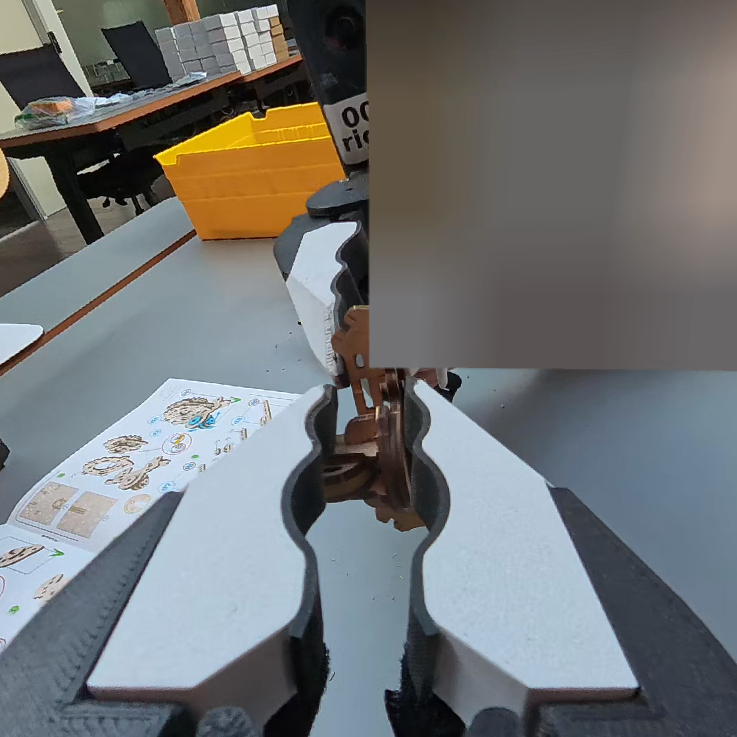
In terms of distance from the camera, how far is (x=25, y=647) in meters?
0.07

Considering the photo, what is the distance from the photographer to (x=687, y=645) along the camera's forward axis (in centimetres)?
6.3

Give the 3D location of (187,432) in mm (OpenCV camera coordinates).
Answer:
(-120, 48, 351)

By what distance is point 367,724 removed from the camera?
0.18 metres

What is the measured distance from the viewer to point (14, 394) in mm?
446

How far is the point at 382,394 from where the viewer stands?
0.14m

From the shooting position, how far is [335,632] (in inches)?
8.35

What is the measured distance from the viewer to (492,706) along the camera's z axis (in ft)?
0.20

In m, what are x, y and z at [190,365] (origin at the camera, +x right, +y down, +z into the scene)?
(-0.144, 0.004, 0.434)

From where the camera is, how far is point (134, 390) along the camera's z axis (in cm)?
41.7

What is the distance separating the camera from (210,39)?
307.9 cm
